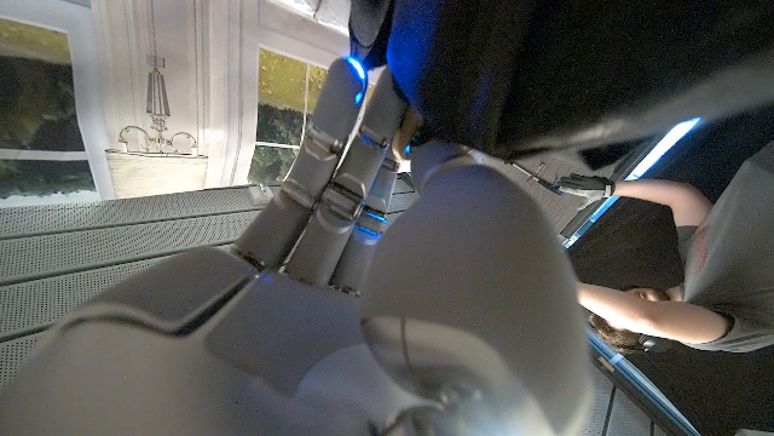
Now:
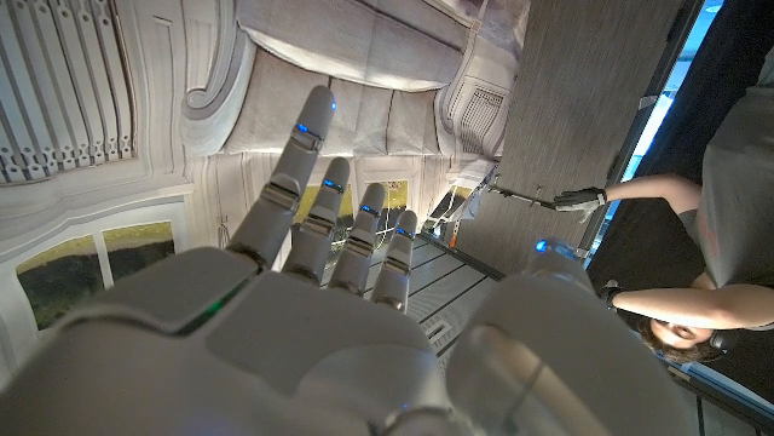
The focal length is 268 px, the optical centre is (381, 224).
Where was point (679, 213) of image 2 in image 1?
[678, 226]
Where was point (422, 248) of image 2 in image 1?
[408, 195]
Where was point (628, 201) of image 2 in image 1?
[627, 200]
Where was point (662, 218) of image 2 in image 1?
[655, 225]
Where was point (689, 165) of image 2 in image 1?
[705, 180]
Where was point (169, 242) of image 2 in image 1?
[65, 68]
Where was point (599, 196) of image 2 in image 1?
[606, 188]
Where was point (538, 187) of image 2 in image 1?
[542, 162]
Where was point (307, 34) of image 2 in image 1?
out of view
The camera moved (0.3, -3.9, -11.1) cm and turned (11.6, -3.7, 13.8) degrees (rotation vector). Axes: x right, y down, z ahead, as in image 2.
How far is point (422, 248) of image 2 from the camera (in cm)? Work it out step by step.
Match in image 1: (408, 195)
Lens distortion: small
With the camera's turn undone = (408, 195) rotated by (-11.6, 3.7, -13.8) degrees = (424, 241)
Disparity in y = 241 - 248 = -7 px, too small to triangulate
Estimated depth ≈ 243.5 cm
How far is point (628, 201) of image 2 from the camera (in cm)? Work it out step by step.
Match in image 1: (627, 200)
Lens distortion: small
With the camera's turn undone = (627, 200) rotated by (-11.6, 3.7, -13.8) degrees = (648, 191)
Disparity in x = 648 - 628 = 20 px
Pixels from centre = 648 - 381 = 267 px
Depth = (focal length * move right - pixels from centre * move ahead) / disparity = (268 * 0.3 - 267 * (-11.1)) / 20 = (80.4 - (-2963.7)) / 20 = 3044.1 / 20 = 152.2 cm
